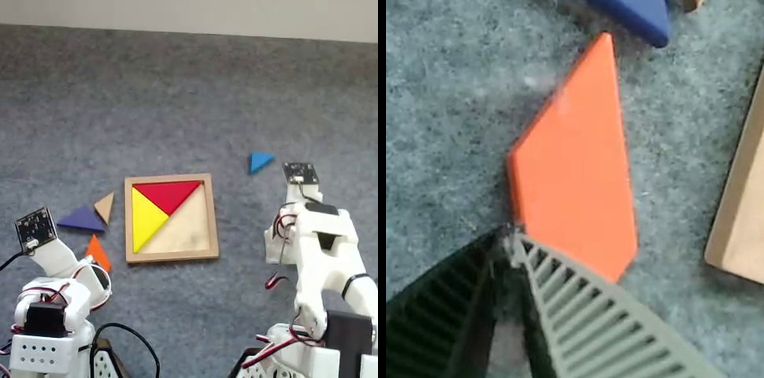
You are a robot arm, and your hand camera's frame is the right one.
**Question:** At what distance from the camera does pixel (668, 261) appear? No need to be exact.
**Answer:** 0.14 m.

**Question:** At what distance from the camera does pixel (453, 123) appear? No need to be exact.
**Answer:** 0.12 m.

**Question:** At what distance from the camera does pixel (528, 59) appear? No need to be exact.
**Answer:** 0.13 m.

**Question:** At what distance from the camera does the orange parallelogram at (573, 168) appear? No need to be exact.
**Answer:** 0.12 m.

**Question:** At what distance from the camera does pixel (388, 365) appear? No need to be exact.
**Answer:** 0.09 m.

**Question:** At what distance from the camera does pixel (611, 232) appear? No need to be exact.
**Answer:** 0.13 m.

